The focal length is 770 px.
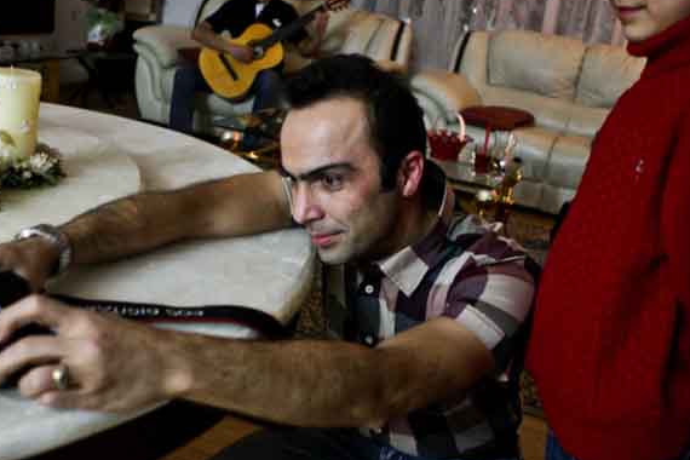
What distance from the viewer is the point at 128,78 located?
597cm

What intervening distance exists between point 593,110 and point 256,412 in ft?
14.1

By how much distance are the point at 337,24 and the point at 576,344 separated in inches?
168

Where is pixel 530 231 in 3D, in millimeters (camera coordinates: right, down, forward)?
(937, 5, 3970)

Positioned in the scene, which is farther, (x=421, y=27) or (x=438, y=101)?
(x=421, y=27)

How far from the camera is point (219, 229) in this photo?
113 centimetres

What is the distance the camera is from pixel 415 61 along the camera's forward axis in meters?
5.63

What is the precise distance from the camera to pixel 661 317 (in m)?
0.93

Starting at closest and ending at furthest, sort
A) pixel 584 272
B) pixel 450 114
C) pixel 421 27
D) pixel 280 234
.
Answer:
1. pixel 584 272
2. pixel 280 234
3. pixel 450 114
4. pixel 421 27

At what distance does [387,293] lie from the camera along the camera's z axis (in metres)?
1.14

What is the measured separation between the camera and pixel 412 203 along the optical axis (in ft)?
3.73

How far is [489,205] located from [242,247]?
1.98 metres

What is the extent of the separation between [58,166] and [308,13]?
11.3ft

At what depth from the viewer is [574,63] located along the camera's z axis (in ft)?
15.6

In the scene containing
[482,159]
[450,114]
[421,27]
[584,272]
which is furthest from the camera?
[421,27]

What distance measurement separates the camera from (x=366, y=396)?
80 centimetres

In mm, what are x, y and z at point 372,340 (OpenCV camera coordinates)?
(40, 167, 1188)

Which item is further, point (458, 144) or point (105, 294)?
point (458, 144)

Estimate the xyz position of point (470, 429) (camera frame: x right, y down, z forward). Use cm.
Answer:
(18, 28, 112)

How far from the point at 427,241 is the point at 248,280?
0.29 m

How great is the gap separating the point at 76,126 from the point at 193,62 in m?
3.11

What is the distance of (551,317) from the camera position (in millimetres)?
1025

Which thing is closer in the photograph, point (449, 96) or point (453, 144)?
point (453, 144)
